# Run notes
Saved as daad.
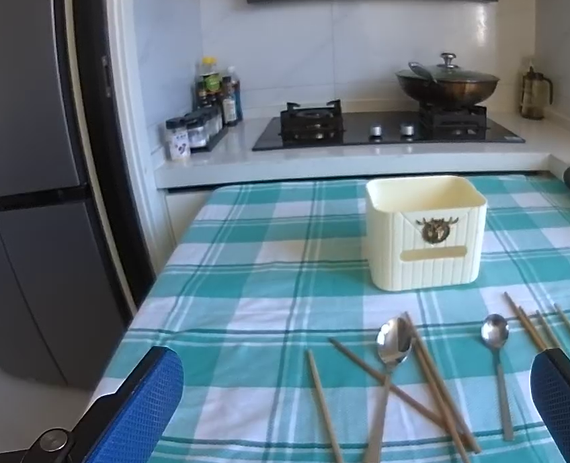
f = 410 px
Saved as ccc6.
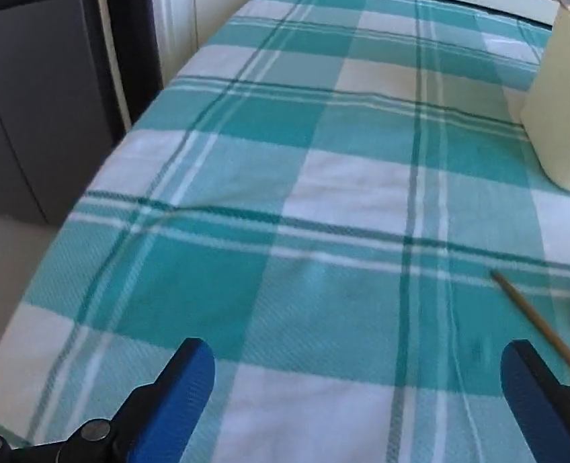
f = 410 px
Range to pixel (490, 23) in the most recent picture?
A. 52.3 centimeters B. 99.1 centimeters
A.
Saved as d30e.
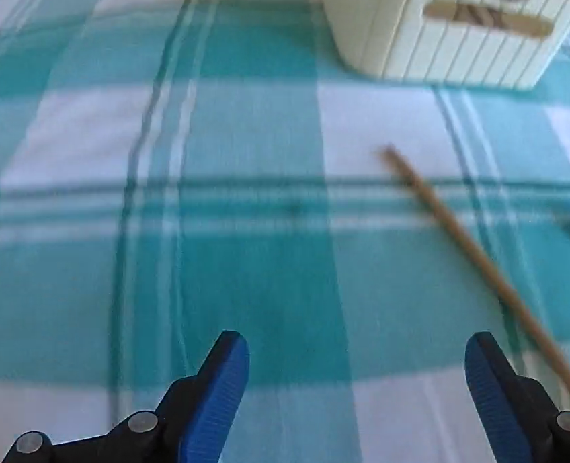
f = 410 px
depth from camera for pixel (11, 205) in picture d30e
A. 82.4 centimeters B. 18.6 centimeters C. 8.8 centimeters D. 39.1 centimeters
B.
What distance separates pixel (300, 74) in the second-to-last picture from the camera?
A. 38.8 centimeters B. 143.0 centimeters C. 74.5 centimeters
A.
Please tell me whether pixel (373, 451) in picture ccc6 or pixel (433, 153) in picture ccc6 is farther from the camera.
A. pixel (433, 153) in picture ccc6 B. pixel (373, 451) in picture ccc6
A.
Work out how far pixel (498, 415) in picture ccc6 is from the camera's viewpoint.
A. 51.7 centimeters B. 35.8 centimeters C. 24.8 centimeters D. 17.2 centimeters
D.
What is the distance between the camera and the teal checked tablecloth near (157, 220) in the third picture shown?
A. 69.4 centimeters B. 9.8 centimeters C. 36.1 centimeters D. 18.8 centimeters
D.
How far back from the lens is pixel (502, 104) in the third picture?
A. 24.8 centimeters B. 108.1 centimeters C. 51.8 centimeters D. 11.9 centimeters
A.
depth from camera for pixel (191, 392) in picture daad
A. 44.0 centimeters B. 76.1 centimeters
A.
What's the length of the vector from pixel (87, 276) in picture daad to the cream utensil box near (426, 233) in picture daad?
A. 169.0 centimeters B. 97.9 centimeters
B.
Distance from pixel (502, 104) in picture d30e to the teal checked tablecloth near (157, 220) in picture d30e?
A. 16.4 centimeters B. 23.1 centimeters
B.
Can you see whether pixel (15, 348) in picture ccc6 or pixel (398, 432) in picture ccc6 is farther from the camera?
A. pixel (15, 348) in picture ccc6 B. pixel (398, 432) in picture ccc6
A.
